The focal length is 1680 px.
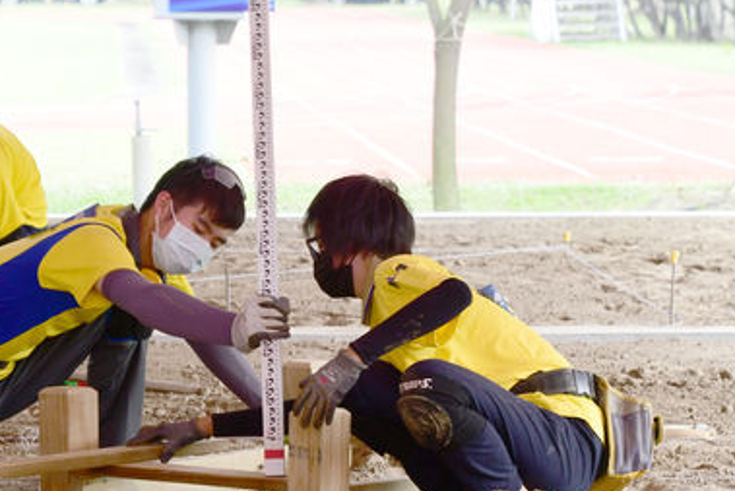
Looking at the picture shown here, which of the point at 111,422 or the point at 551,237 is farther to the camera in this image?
the point at 551,237

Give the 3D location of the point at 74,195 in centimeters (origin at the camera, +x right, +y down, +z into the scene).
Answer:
(-270, -46, 1541)

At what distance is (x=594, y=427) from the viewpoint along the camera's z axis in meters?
4.62

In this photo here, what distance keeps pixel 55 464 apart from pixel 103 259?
0.57 m

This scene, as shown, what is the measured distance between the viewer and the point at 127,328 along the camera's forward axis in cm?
508

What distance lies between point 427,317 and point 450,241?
6914 mm

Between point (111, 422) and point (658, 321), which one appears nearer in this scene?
point (111, 422)

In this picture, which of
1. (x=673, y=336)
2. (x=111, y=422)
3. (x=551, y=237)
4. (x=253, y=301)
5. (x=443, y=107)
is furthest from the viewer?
(x=443, y=107)

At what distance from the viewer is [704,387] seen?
22.9 feet

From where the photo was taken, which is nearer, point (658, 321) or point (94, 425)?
point (94, 425)

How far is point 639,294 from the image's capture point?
369 inches

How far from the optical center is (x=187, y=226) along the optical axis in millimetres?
4651

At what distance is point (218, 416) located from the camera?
479 centimetres

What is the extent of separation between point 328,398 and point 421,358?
43 cm

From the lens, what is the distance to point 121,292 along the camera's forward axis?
14.4 ft

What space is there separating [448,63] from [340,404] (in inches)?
360

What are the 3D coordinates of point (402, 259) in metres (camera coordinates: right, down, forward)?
(0.09, 0.04, 4.54)

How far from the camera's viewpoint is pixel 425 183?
54.3ft

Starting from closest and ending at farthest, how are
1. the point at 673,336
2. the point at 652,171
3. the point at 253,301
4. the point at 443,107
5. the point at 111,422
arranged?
the point at 253,301
the point at 111,422
the point at 673,336
the point at 443,107
the point at 652,171

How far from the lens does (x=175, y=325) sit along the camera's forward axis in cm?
429

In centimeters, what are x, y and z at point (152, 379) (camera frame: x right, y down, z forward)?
(-90, 56, 703)

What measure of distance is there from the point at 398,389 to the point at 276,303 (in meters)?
0.71

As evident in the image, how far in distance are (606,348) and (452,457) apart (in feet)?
11.7
